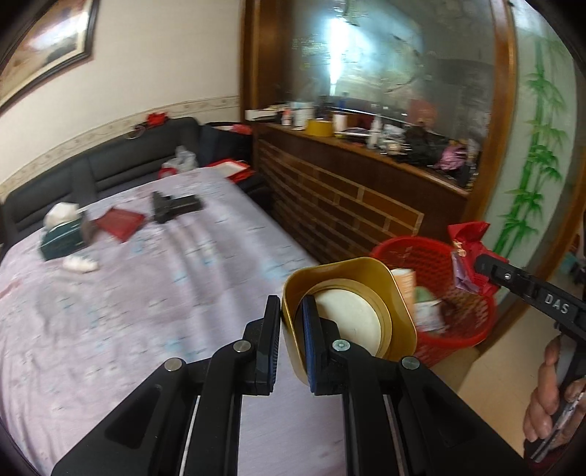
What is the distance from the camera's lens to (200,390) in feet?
0.205

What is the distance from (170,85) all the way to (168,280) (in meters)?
1.642

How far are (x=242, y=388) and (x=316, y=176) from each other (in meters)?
0.808

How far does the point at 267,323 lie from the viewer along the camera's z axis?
9.3 cm

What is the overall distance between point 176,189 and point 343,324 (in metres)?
0.572

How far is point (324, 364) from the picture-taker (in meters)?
0.071

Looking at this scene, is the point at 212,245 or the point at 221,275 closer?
the point at 221,275

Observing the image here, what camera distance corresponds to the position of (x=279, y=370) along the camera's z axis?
0.666 ft

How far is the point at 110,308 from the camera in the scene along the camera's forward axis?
23.8cm

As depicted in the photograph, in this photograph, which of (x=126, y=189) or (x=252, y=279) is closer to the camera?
(x=252, y=279)

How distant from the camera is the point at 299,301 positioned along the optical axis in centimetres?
11.5

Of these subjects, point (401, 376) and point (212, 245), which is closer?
point (401, 376)

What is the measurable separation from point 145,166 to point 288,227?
100.6 cm

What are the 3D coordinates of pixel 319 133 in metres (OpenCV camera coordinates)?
(0.096, -0.386, 0.717)

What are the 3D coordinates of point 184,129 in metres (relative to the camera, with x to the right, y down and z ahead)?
(-0.722, -0.770, 1.259)

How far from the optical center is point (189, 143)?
1.253 metres

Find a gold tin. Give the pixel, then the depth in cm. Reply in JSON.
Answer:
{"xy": [352, 311], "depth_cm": 12.2}

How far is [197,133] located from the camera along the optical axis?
127.9 centimetres
